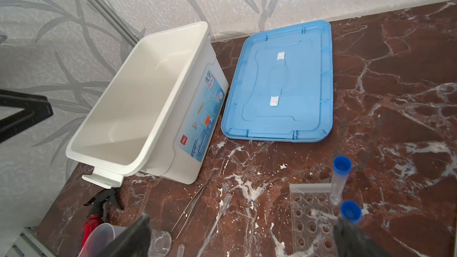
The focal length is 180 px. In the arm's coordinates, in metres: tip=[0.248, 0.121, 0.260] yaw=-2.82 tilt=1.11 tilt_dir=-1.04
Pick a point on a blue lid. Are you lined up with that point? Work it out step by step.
Blue lid: pixel (280, 100)
Where the gripper would land if it went straight down: (301, 243)
Offset right in the picture ≈ 0.003 m
Offset up in the picture ≈ 0.265 m
Picture right, in the arm's axes = (cos(yaw), sin(yaw)) = (cos(-2.82), sin(-2.82)) = (-0.949, -0.316)
Picture up, in the arm's axes = (-sin(yaw), cos(yaw)) = (0.316, -0.949)
Move = offset right · picture right + offset up · picture up = 0.003 · (-0.949, -0.316) + 0.265 · (0.316, -0.949) = (0.081, -0.252) m
New position = tip + move = (0.248, 0.121) + (0.081, -0.252) = (0.329, -0.131) m
Distance to move = √(0.081² + (-0.252)²) = 0.265 m
Lined up (within 0.02 m)? 0.265 ≥ 0.02, so no
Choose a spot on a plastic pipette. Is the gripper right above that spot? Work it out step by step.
Plastic pipette: pixel (229, 196)
Where the gripper would land if it went straight down: (301, 243)
Offset right in the picture ≈ -0.123 m
Offset up in the picture ≈ 0.076 m
Picture right, in the arm's axes = (cos(yaw), sin(yaw)) = (cos(-2.82), sin(-2.82)) = (-0.949, -0.316)
Picture up, in the arm's axes = (-sin(yaw), cos(yaw)) = (0.316, -0.949)
Move = offset right · picture right + offset up · picture up = -0.123 · (-0.949, -0.316) + 0.076 · (0.316, -0.949) = (0.141, -0.033) m
New position = tip + move = (0.248, 0.121) + (0.141, -0.033) = (0.389, 0.088) m
Distance to move = √(0.141² + (-0.033)²) = 0.145 m
Lined up (within 0.02 m)? 0.145 ≥ 0.02, so no
